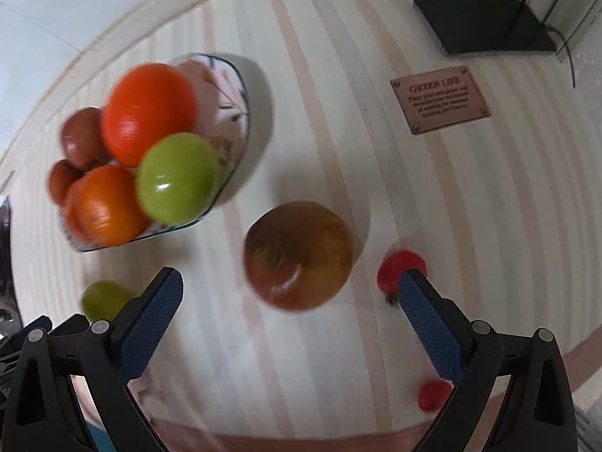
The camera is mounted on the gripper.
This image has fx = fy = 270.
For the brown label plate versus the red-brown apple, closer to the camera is the red-brown apple.
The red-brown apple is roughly 64 mm across.
